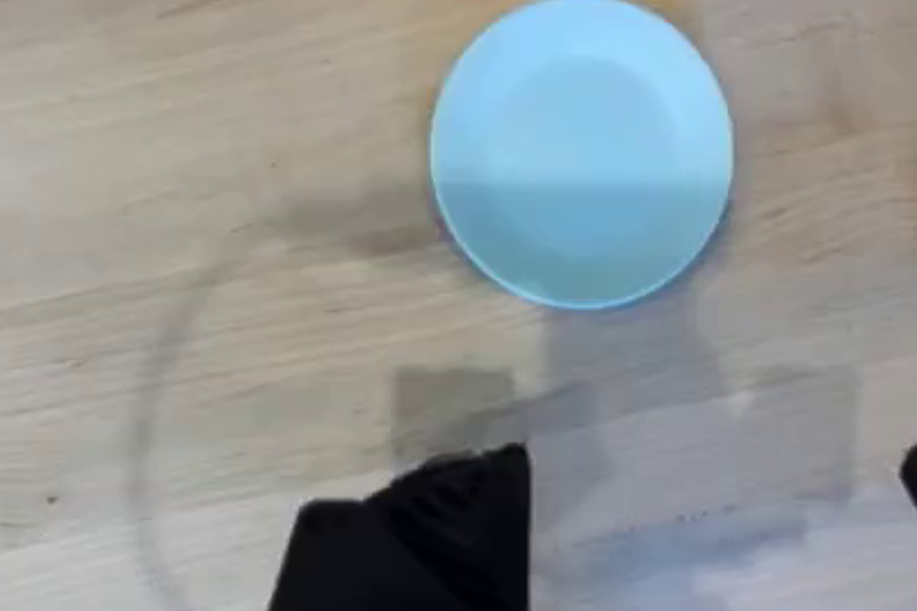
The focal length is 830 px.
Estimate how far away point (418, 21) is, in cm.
31.1
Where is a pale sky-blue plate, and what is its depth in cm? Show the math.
Location: (585, 126)
Opposite edges: (432, 152), (731, 152)
Size in the image = 731 - 432 = 299 px
Real size ≈ 11.3 cm
Depth = focal length · real size / size in the image = 830 · 11.3 / 299 = 31.4 cm
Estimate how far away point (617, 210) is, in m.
0.320
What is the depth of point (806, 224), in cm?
33.0
